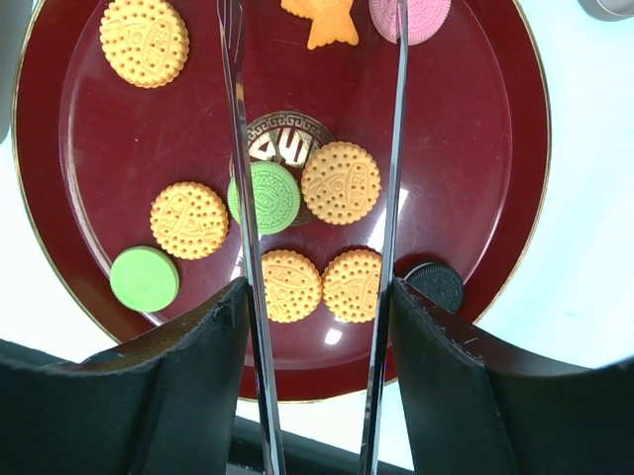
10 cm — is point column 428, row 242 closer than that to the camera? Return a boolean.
false
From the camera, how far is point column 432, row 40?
Along the camera's viewing axis, point column 432, row 40 is 22.0 cm out.
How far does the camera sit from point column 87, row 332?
Point column 87, row 332 sits 27.1 cm from the camera.
